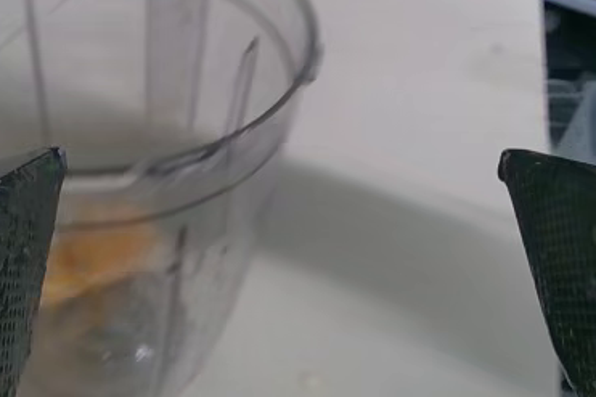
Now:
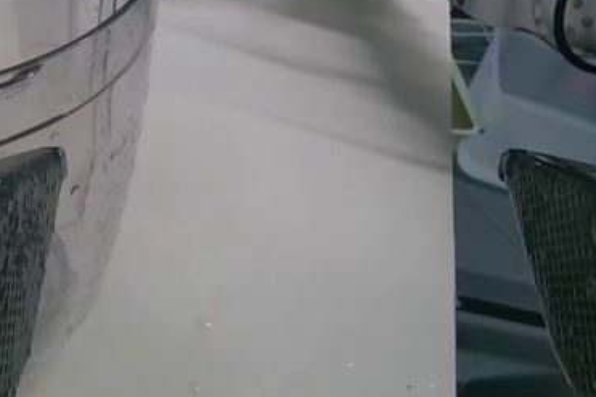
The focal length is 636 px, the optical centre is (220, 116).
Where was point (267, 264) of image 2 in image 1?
[368, 323]
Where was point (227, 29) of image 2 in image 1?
[325, 94]
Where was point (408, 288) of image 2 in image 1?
[509, 356]
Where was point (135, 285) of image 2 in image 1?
[244, 336]
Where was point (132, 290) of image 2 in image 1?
[241, 341]
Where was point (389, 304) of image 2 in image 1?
[490, 371]
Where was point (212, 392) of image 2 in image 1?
out of view
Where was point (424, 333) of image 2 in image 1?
out of view
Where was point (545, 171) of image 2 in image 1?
on the gripper
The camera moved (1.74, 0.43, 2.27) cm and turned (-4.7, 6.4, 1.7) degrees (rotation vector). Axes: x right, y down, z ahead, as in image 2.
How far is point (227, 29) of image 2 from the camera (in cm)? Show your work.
In image 1: (325, 94)
Lens distortion: small
Corrected for the turn = (325, 94) rotated by (4.7, -6.4, -1.7) degrees = (252, 40)
Disparity in x = 252 - 227 = 25 px
Pixels from centre = 252 - 220 = 32 px
Depth = (focal length × move right - pixels from centre × move ahead) / disparity = (636 × 1.74 - 32 × 2.27) / 25 = (1106.64 - 72.64) / 25 = 1034 / 25 = 41.4 cm
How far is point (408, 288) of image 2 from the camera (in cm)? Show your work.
In image 1: (509, 356)
Lens distortion: too large to triangulate
Estimated depth ≈ 30.0 cm
